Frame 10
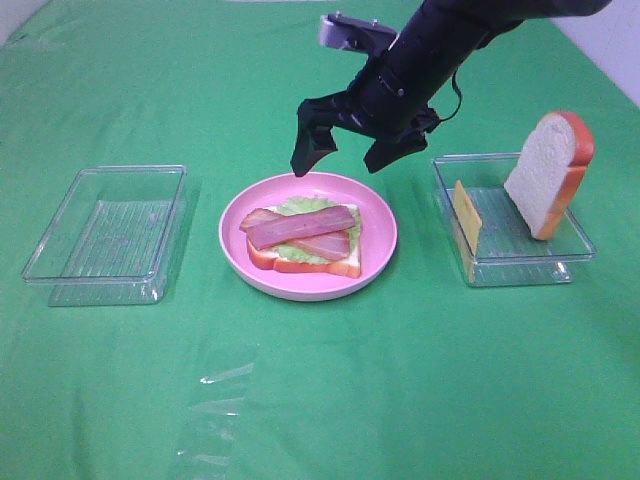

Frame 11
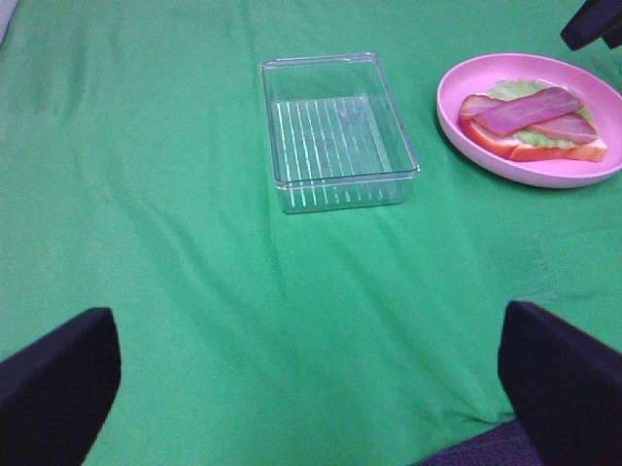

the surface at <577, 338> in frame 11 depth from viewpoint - 9.7 centimeters
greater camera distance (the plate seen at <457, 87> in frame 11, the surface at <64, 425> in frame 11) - the plate seen at <457, 87> in frame 11
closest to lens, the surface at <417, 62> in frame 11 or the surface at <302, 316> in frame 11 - the surface at <302, 316> in frame 11
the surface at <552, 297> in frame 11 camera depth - 40.8 centimeters
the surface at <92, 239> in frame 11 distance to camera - 44.0 centimeters
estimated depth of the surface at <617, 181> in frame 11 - 49.6 centimeters
